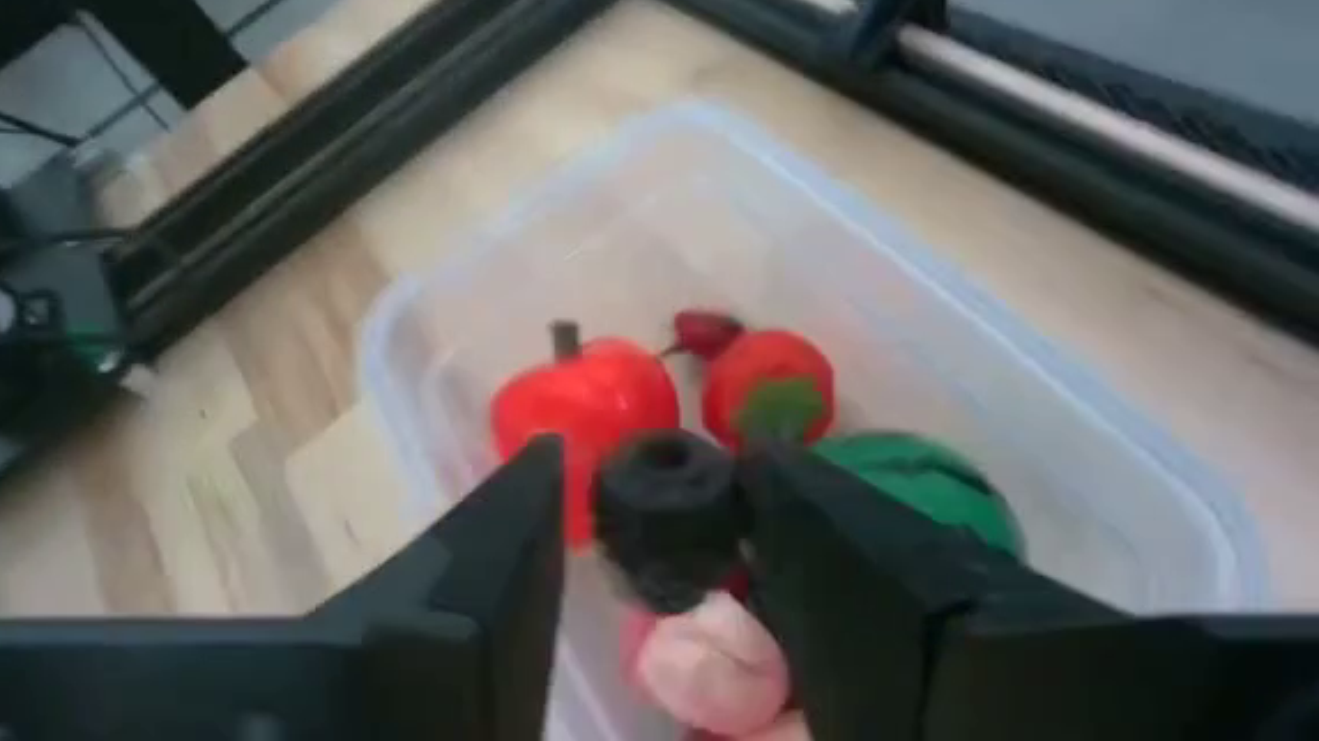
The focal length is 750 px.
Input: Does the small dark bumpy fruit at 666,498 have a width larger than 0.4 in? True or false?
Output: true
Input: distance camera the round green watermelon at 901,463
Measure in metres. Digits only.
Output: 0.165
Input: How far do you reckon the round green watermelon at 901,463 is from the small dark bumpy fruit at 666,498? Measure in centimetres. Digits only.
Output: 8.4
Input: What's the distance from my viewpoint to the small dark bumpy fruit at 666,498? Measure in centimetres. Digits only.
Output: 10.5
